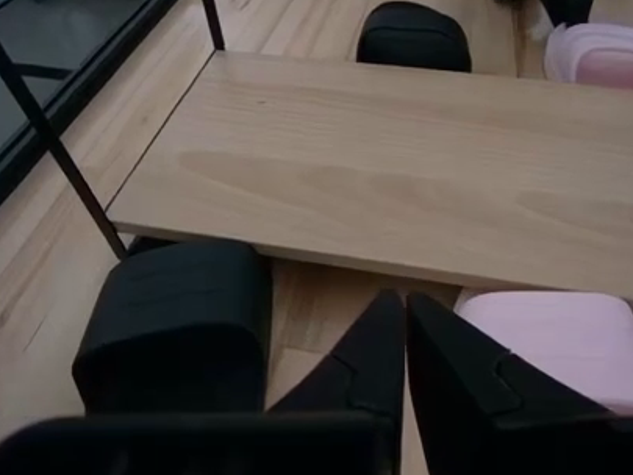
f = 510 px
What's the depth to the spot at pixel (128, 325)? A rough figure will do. 26 cm
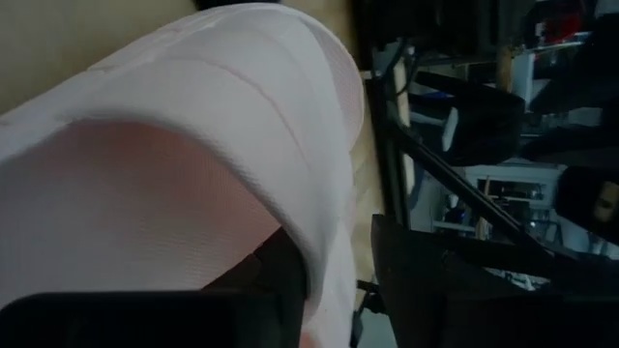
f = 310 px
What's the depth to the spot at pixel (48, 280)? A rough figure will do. 10 cm
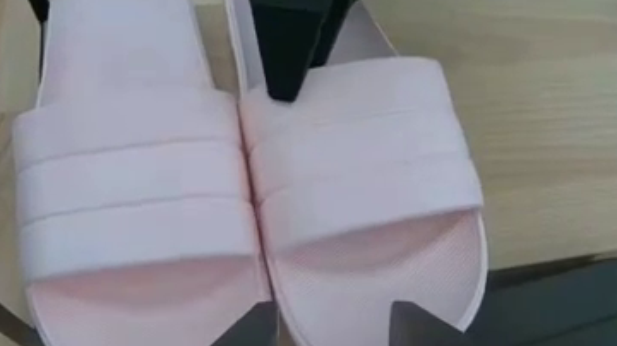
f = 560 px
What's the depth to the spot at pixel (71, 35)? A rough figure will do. 25 cm
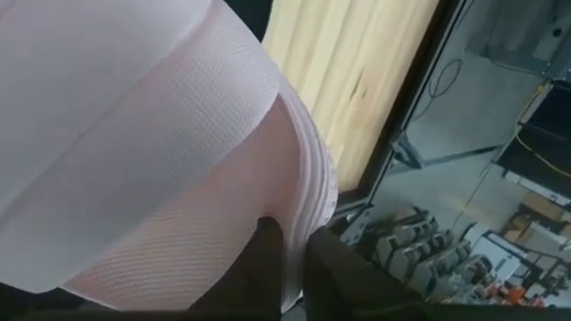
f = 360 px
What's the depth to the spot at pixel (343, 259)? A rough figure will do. 8 cm
